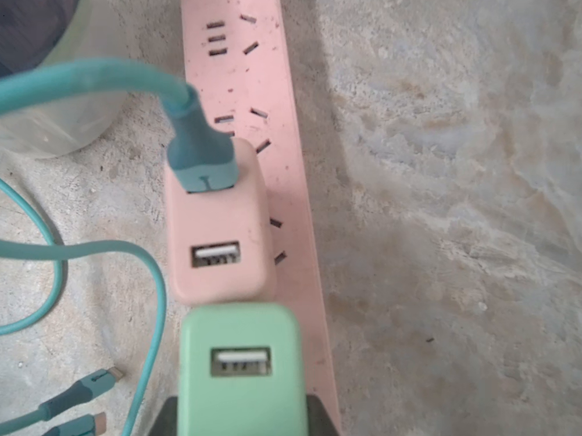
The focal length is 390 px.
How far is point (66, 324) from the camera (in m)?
0.178
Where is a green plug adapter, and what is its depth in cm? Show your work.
Location: (242, 386)
Edge pixels: (178, 410), (306, 410)
Size in the image = 306 − 178 = 128 px
Real size ≈ 2.5 cm
Depth = focal length × real size / size in the image = 390 × 2.5 / 128 = 7.6 cm
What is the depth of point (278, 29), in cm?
17.0
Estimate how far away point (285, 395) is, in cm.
7.5
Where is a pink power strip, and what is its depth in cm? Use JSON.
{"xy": [238, 67], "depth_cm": 16.7}
